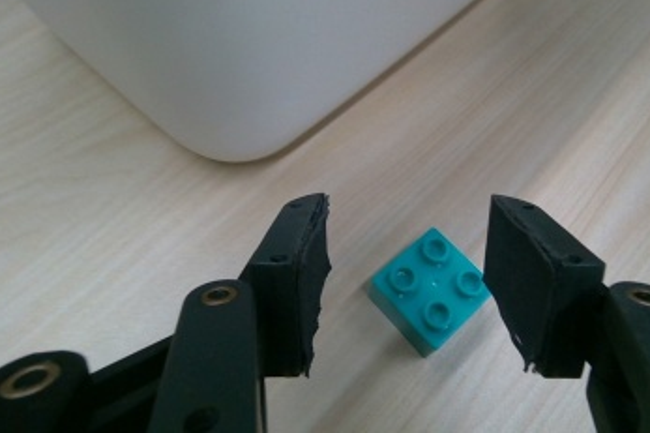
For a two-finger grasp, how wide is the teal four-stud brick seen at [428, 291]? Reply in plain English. Somewhere near 3.4 centimeters.
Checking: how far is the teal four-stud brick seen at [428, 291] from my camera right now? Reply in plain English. Somewhere near 13.9 centimeters.
